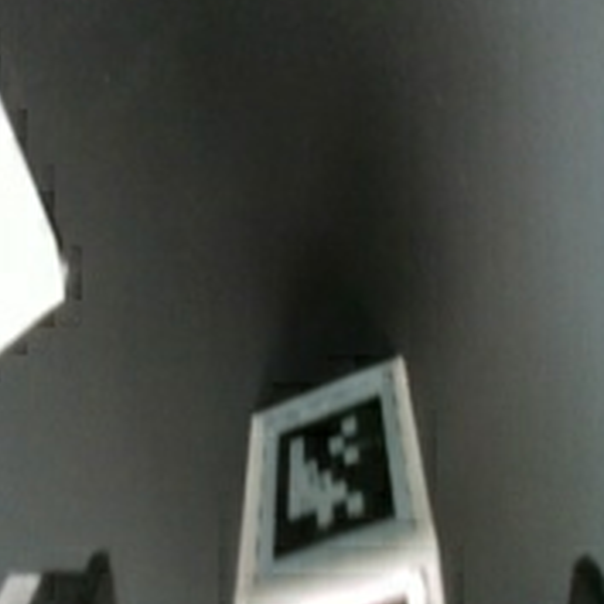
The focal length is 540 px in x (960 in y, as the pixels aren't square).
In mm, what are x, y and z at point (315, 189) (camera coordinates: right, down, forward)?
(2, -11, 96)

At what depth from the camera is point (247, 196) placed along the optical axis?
0.318 ft

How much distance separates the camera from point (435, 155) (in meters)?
0.095

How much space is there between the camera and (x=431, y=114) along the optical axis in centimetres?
9.3

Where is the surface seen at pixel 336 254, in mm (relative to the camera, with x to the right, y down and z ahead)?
(6, -5, 99)

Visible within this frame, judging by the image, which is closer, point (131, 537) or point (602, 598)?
point (602, 598)

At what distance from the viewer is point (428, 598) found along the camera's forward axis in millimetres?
79

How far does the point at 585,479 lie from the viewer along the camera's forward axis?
0.110 m

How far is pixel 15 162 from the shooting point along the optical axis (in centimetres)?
9.6

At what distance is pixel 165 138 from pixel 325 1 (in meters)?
0.031

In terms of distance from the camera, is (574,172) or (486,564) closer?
(574,172)

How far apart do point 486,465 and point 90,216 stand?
3.21 inches

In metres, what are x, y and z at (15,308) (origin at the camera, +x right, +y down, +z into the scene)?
(-0.054, 0.001, 0.103)

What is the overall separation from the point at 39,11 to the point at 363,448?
6.8cm

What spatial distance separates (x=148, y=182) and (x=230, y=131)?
0.052ft

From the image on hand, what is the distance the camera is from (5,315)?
0.338 feet

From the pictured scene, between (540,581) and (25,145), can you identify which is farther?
(540,581)

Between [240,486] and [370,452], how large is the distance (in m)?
0.032

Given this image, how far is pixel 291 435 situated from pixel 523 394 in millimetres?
46

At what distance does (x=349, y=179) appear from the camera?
0.096 m

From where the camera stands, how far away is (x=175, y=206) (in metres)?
0.097
